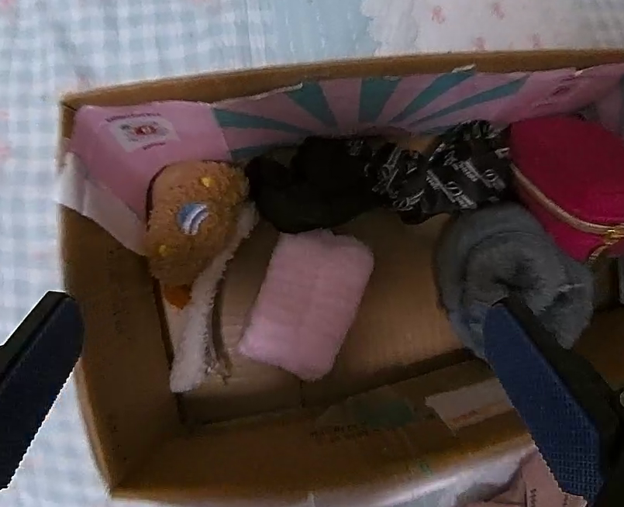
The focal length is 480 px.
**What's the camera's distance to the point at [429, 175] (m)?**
0.241 m.

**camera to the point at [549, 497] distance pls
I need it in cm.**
25.7 cm.

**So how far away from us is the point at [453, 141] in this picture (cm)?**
24.3 cm.

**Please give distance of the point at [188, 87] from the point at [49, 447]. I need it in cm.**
23.9 cm.

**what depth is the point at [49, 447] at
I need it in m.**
0.252 m.

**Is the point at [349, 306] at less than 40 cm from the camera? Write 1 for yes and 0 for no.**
1

